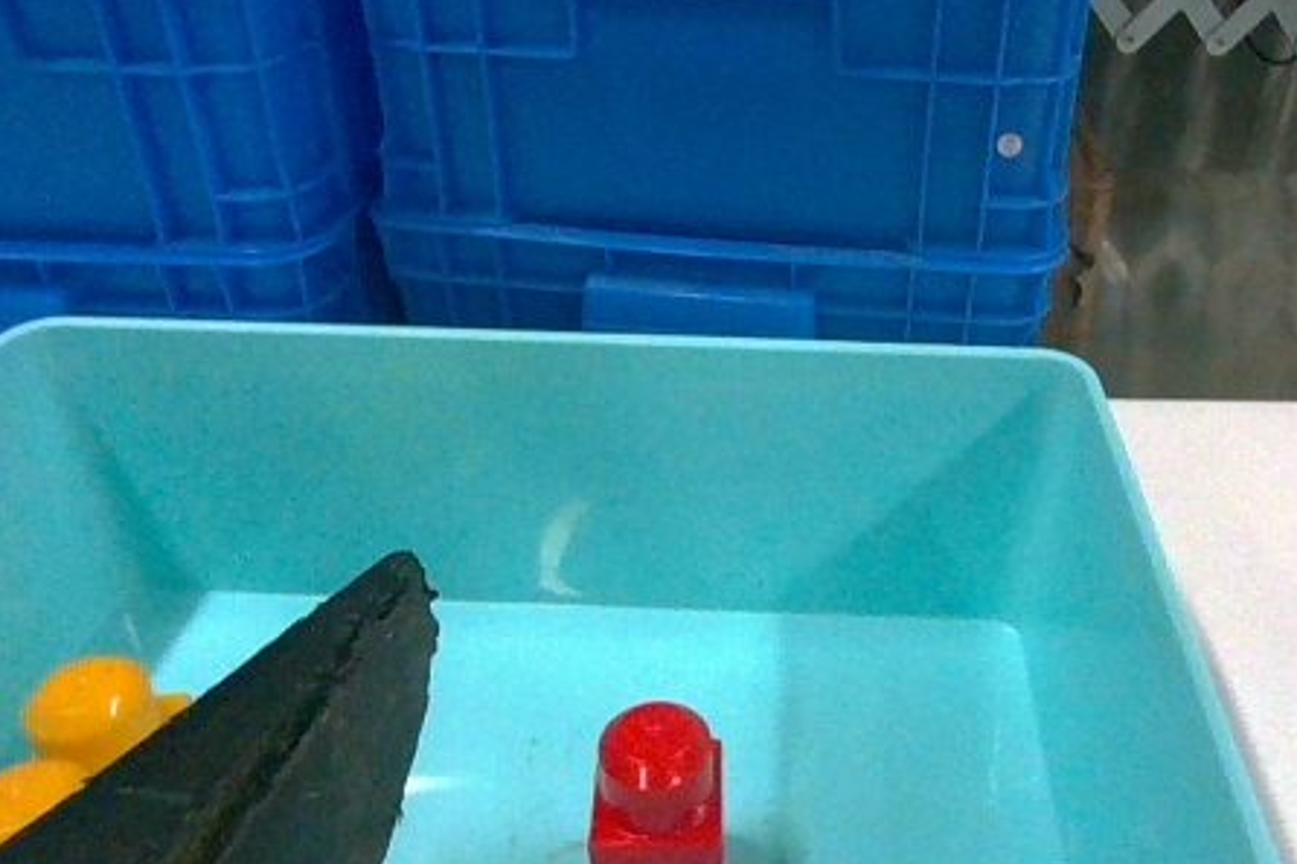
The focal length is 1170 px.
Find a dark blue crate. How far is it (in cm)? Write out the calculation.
Pixel: (458, 269)
Opposite edges: (388, 266), (1047, 303)
Size in pixels = sqrt((1047 - 388)**2 + (303 - 266)**2) = 660 px
Real size ~ 30.3 cm
Distance from the camera = focal length * real size / size in pixels = 1170 * 30.3 / 660 = 53.7 cm
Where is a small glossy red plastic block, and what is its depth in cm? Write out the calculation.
Pixel: (658, 813)
Opposite edges: (591, 824), (721, 820)
Size in pixels = sqrt((721 - 591)**2 + (824 - 820)**2) = 130 px
Real size ~ 3.1 cm
Distance from the camera = focal length * real size / size in pixels = 1170 * 3.1 / 130 = 27.9 cm
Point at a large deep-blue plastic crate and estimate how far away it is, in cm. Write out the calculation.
Pixel: (647, 48)
Opposite edges: (378, 64), (1083, 20)
Size in pixels = sqrt((1083 - 378)**2 + (64 - 20)**2) = 706 px
Real size ~ 29.6 cm
Distance from the camera = focal length * real size / size in pixels = 1170 * 29.6 / 706 = 49.1 cm
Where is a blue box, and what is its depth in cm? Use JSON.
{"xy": [879, 557], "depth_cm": 37.6}
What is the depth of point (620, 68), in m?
0.486
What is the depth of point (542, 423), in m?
0.356
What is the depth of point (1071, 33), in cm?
47.1
